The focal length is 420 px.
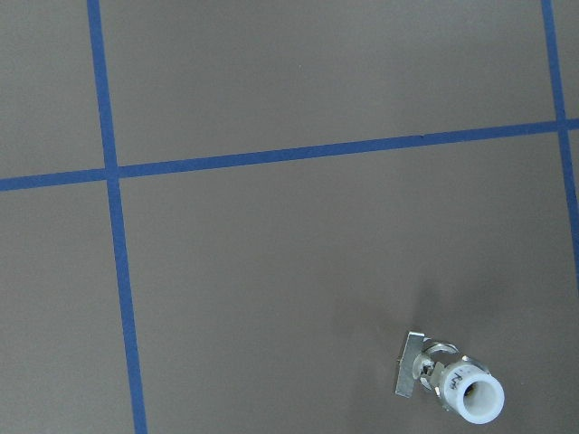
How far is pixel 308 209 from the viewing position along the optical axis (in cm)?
36.8

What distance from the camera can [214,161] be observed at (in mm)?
362

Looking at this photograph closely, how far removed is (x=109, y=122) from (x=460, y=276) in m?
0.334

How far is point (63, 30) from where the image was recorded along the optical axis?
0.354 metres

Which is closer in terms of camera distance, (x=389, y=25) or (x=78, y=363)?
(x=78, y=363)

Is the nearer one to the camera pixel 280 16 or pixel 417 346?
pixel 417 346

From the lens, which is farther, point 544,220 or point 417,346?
point 544,220

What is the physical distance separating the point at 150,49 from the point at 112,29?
0.036 metres

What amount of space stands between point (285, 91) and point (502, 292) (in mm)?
265

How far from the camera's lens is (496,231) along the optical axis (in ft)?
1.247

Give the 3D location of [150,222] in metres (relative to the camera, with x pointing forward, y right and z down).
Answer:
(0.357, -0.118, 0.003)

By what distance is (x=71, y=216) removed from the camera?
0.353 metres

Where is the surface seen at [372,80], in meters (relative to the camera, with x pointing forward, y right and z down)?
(0.374, 0.074, -0.124)

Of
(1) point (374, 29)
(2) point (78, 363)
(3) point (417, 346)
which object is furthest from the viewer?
(1) point (374, 29)

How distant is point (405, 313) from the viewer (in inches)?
14.68

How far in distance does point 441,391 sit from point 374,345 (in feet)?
0.271

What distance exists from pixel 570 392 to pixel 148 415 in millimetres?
378

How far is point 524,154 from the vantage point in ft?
1.257

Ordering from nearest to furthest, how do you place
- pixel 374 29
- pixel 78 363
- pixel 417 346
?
1. pixel 417 346
2. pixel 78 363
3. pixel 374 29

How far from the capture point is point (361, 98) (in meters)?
0.373

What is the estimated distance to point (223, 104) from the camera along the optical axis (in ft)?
1.192

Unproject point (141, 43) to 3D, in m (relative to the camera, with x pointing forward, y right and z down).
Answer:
(0.359, -0.127, -0.150)

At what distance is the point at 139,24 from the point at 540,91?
0.364 m
